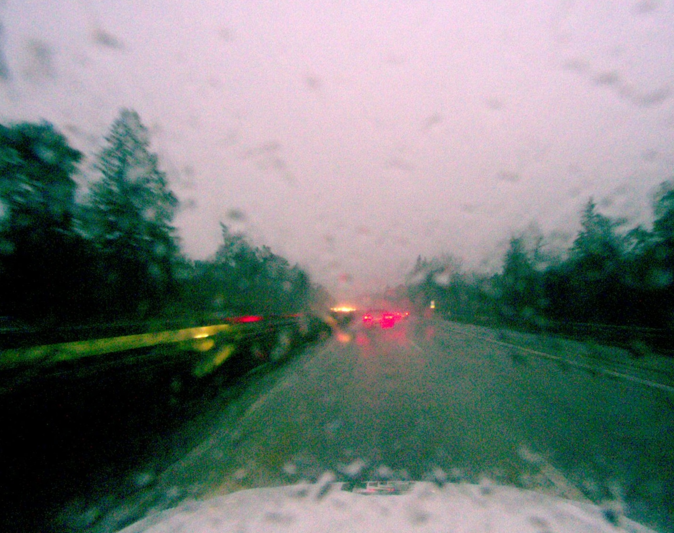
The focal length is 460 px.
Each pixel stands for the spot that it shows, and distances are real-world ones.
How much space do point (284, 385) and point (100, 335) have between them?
3.69 m

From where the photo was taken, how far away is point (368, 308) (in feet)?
84.2

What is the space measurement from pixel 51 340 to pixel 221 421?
7.57 feet

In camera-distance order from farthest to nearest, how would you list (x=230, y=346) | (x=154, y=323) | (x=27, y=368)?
(x=230, y=346)
(x=154, y=323)
(x=27, y=368)

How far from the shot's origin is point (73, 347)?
21.2 feet

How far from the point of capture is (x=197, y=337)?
1043cm

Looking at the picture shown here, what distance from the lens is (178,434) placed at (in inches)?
229

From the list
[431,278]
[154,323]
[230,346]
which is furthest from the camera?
[431,278]

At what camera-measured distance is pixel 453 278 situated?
77.6 meters

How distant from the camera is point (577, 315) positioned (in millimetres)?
32429

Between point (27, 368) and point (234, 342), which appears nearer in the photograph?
point (27, 368)

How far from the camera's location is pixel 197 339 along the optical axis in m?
10.1

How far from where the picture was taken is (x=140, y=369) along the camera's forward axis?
24.3 ft

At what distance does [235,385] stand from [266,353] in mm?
4031

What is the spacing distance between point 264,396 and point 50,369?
128 inches

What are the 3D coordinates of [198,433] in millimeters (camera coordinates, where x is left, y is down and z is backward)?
(1798, 2146, -5982)

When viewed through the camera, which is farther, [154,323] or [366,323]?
[366,323]

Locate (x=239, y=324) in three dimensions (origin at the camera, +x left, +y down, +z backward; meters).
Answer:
(2.94, 1.79, -14.31)

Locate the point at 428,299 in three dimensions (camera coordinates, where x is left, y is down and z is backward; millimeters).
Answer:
(-15862, 5777, -78436)

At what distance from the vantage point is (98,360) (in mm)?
7826

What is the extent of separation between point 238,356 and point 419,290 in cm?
6881

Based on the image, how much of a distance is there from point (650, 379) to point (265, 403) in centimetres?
770

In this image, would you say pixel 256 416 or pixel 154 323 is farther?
pixel 154 323
